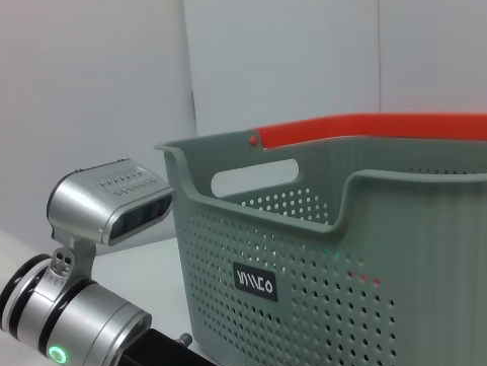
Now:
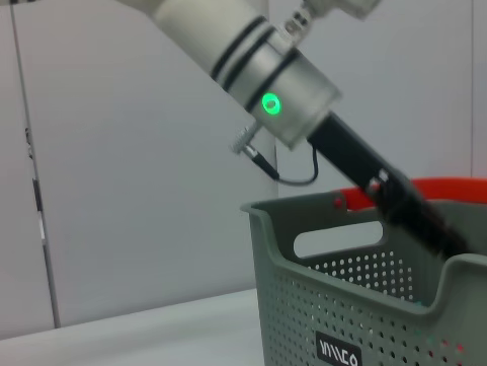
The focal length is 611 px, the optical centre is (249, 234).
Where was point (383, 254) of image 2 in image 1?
[299, 192]
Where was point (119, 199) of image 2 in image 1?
[31, 148]
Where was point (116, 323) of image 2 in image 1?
hidden
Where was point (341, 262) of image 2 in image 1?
[259, 200]
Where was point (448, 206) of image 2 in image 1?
[359, 141]
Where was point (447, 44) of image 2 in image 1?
out of view
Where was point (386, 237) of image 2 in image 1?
[301, 175]
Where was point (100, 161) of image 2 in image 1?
[7, 109]
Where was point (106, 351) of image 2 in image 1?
hidden
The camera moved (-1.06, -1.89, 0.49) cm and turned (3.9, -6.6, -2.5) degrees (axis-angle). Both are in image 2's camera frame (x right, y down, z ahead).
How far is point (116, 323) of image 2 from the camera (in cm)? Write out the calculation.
Match in image 1: hidden, so can't triangulate
Depth ≈ 88.9 cm
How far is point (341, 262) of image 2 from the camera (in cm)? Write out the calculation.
Match in image 1: (259, 200)
Lens distortion: small
Corrected for the turn = (259, 200) rotated by (-3.9, 6.6, 2.5) degrees = (330, 244)
Shift in y = 244 - 262 = -18 px
Pixels from centre = 244 - 234 = 10 px
Depth = (focal length · move down - pixels from centre · move ahead) / shift = (611 · (-1.89) - 10 · 0.49) / (-18) = (-1154.79 - 4.9) / (-18) = -1159.69 / (-18) = 64.4 cm
